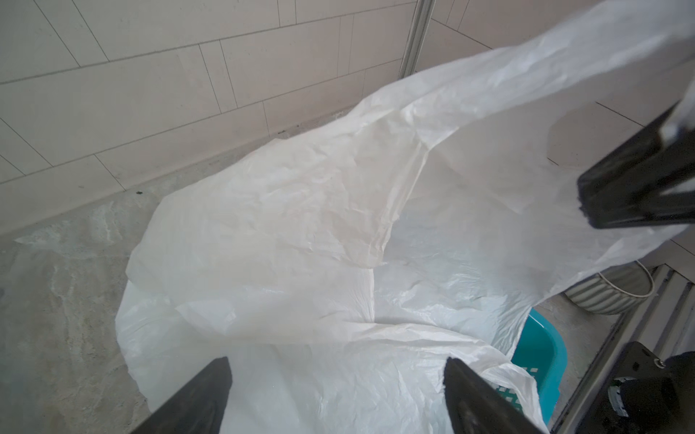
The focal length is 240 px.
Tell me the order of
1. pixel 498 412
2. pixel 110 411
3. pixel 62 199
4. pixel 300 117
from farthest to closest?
pixel 300 117
pixel 62 199
pixel 110 411
pixel 498 412

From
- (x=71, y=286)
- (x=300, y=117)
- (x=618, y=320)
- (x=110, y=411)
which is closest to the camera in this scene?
(x=110, y=411)

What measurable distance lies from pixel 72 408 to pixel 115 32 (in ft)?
1.600

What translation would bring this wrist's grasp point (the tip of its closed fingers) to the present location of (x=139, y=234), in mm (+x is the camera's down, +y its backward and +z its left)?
(-42, -339, 351)

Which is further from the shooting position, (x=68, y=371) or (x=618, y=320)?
(x=618, y=320)

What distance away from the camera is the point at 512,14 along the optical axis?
51.6 centimetres

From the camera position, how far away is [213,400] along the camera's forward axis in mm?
78

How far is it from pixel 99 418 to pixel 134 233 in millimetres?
261

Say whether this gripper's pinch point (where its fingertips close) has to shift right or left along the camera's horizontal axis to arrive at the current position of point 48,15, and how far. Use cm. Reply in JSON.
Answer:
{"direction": "left", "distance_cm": 37.5}

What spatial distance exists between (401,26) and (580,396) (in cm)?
81.7

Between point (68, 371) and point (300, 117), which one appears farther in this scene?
point (300, 117)

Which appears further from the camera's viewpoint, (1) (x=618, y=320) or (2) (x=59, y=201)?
(2) (x=59, y=201)

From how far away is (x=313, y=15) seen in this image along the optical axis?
0.507 m

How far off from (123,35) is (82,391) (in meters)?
0.475

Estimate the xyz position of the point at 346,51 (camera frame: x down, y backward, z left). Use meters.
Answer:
(-0.416, -0.605, -0.022)

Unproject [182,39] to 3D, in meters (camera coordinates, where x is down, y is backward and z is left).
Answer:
(-0.301, -0.412, 0.262)

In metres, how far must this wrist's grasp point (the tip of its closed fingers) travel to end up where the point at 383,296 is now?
0.170

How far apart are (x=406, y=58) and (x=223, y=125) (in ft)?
1.835

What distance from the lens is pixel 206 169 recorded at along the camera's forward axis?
1.729 ft

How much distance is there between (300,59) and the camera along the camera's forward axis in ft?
1.815

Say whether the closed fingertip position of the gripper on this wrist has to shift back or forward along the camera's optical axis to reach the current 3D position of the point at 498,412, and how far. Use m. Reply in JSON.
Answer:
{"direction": "back", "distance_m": 0.029}

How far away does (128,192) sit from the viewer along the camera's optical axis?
482 mm

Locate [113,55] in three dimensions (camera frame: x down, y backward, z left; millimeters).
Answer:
(-253, -376, 347)

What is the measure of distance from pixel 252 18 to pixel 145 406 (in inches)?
23.58

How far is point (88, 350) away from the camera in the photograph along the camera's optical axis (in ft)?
1.097

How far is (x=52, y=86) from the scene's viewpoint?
36.0 centimetres

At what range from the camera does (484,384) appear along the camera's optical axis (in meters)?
0.076
